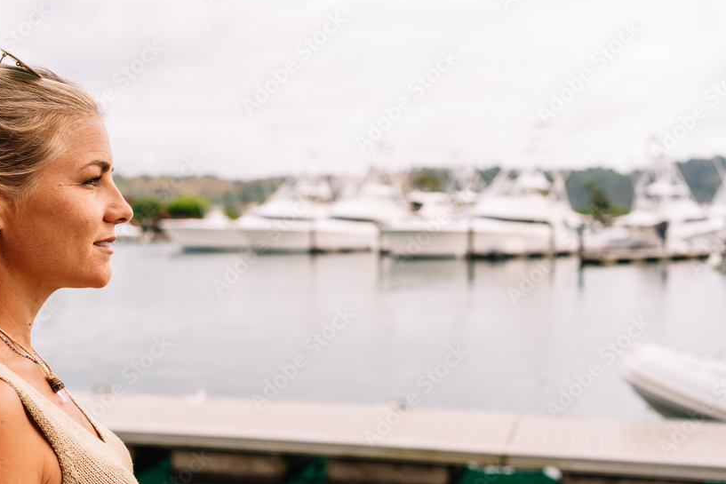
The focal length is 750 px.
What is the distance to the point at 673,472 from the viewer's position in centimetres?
774

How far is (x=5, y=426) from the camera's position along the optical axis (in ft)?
3.13

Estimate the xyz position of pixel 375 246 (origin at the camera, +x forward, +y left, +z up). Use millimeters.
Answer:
(79926, -1311, -473)

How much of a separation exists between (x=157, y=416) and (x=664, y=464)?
5.95m

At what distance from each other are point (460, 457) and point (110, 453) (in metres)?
7.27

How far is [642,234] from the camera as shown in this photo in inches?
3130

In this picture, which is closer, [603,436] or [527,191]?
[603,436]

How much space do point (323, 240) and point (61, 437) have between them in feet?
245

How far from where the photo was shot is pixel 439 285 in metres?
46.4

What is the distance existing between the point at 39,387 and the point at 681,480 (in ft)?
26.0

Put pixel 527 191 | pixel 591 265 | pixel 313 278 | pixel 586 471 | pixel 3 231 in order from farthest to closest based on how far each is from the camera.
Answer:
pixel 527 191
pixel 591 265
pixel 313 278
pixel 586 471
pixel 3 231

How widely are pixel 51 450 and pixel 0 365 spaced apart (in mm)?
140

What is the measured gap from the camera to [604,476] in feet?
26.1

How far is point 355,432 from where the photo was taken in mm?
8711

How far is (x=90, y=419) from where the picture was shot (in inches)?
53.9

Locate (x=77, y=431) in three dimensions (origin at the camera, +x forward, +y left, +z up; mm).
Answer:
(1158, 442, -293)

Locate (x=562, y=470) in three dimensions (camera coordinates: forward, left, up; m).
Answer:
(8.01, -2.10, -2.41)

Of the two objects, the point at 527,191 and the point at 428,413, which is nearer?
the point at 428,413

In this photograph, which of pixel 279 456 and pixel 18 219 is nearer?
pixel 18 219

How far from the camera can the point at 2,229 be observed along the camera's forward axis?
1.16 m

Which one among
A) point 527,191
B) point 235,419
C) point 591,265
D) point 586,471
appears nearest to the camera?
point 586,471

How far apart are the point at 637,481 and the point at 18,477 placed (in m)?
7.95

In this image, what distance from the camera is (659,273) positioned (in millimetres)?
55482
